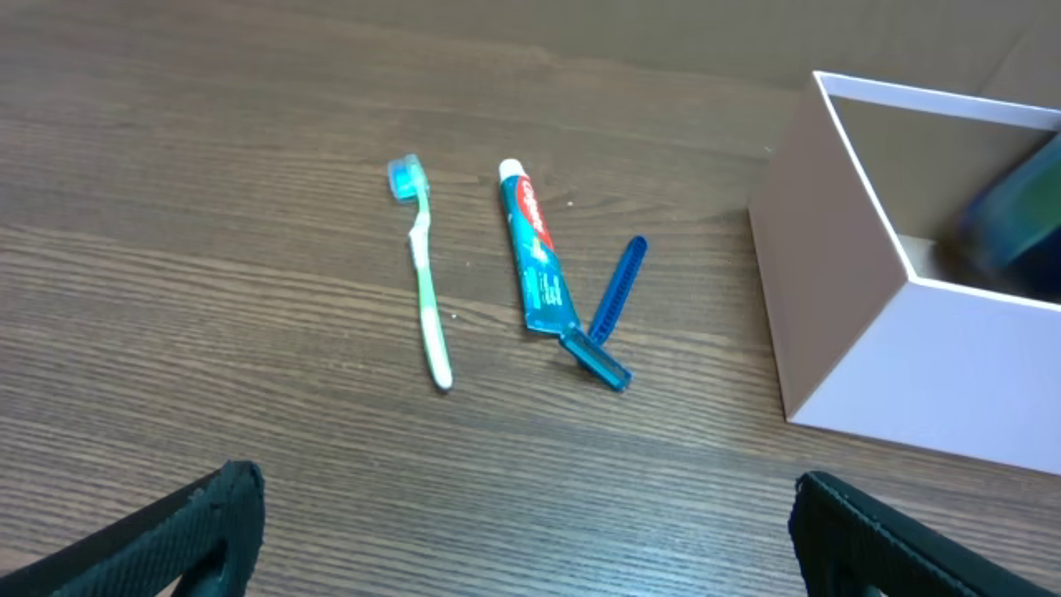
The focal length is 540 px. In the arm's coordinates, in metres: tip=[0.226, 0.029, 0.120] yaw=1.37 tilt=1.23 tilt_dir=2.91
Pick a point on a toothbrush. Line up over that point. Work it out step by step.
Toothbrush: at (406, 174)
Going straight down, the gripper lands: below the image
Offset right in the image: about -0.075 m
Offset up in the image: about 0.275 m
Image right, in the arm's axes = (cos(yaw), sin(yaw)) = (cos(1.37), sin(1.37)) = (0.199, 0.980)
Image up, in the arm's axes = (-sin(yaw), cos(yaw)) = (-0.980, 0.199)
Move = offset right * image right + offset up * image up = -0.075 * (0.199, 0.980) + 0.275 * (-0.980, 0.199) = (-0.284, -0.019) m
Target = tip + move = (0.226, 0.029) + (-0.284, -0.019) = (-0.058, 0.010) m
Length of the move = sqrt((-0.284)^2 + (-0.019)^2) = 0.285 m
Already lined up (within 0.02 m)? 0.285 >= 0.02, so no
